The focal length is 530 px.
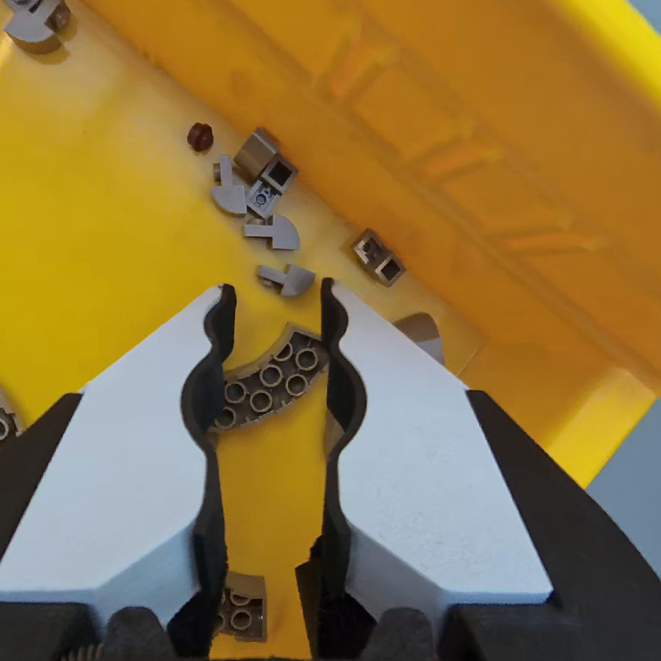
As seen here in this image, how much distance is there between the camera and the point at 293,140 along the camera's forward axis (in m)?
0.13

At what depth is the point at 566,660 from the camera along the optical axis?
0.06m

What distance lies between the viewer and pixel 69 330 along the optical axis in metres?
0.14

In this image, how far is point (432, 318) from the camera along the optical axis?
6.41 inches

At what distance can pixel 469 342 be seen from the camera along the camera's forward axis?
0.17 meters

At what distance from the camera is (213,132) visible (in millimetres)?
147

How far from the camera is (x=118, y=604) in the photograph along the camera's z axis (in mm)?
62

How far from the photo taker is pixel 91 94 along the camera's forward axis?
139mm
